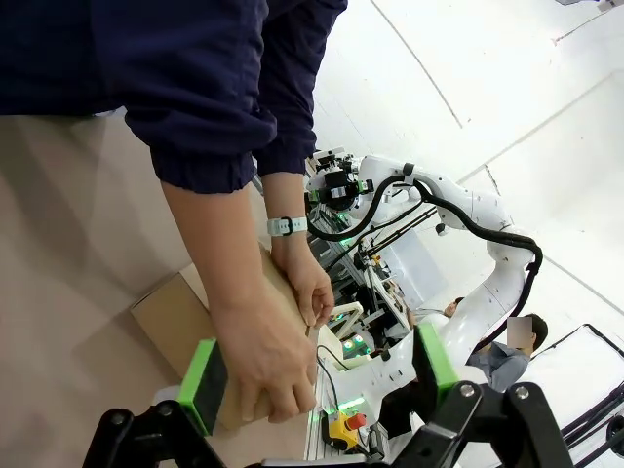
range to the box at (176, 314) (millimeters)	326
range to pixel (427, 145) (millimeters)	3856
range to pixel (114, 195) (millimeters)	419
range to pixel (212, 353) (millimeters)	137
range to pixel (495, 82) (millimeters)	3537
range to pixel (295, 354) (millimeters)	327
